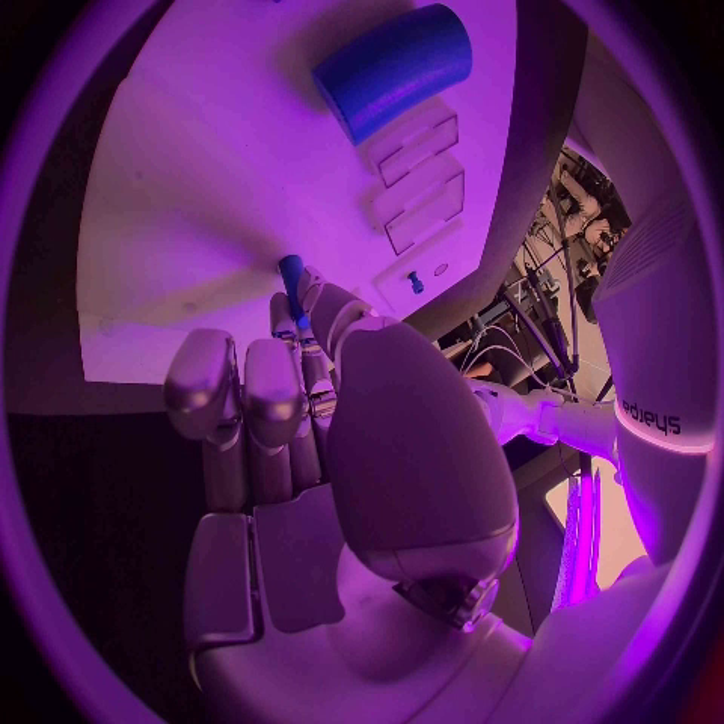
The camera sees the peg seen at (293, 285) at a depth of 11.9 cm.
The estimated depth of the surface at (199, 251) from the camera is 9.2 cm.
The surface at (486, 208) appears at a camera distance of 17.8 cm.
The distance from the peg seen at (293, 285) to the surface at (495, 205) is 24.0 cm.
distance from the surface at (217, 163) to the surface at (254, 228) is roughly 4.0 cm
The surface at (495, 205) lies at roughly 18.1 cm from the camera.
